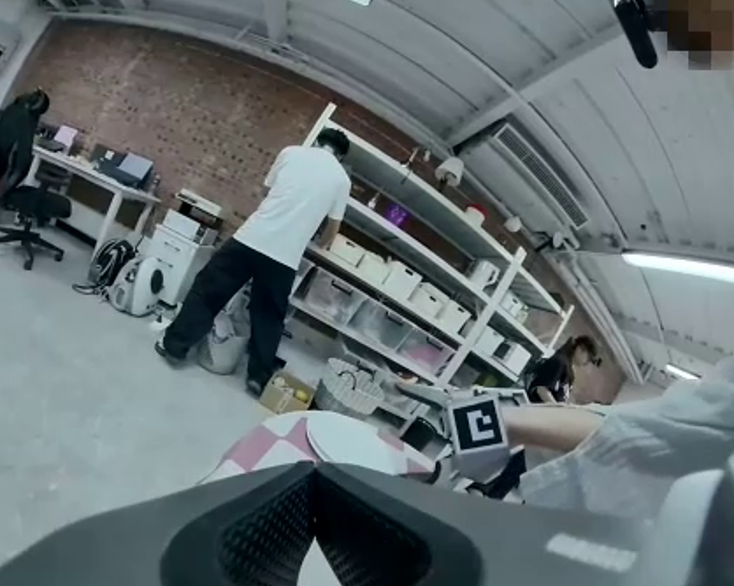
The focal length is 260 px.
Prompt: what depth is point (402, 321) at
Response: ~6.6 feet

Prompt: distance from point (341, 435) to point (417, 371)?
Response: ~6.3 feet

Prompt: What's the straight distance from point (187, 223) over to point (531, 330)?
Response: ~12.4 feet

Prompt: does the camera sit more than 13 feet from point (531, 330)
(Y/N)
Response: N

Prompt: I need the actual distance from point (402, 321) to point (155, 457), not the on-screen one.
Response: ~5.7 feet

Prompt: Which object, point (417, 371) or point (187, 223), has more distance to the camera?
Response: point (417, 371)

